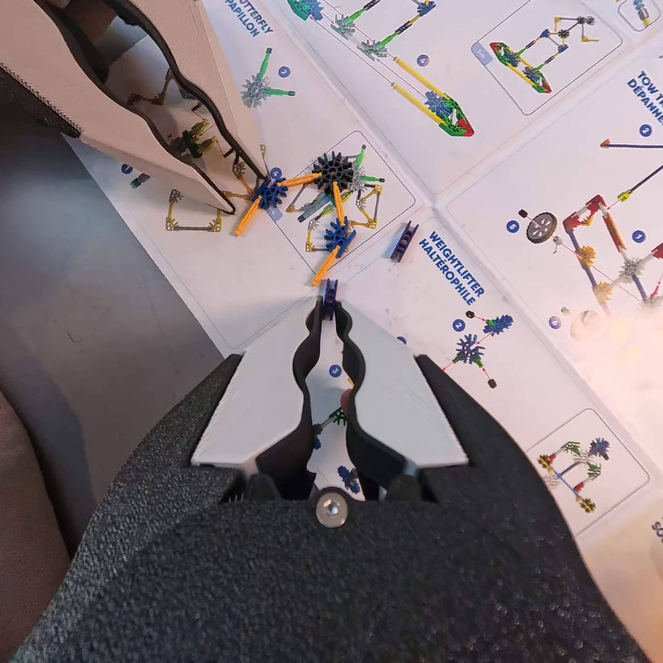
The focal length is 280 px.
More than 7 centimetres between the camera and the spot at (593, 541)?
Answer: yes
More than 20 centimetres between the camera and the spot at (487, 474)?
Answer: no
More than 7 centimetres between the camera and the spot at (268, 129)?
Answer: yes
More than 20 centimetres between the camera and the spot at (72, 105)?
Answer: no
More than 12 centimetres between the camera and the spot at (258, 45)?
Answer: yes
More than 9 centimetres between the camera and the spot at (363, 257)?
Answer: yes
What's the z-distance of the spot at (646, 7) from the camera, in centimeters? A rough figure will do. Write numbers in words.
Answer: sixteen centimetres
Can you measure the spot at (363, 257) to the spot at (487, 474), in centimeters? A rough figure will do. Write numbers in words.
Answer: twelve centimetres
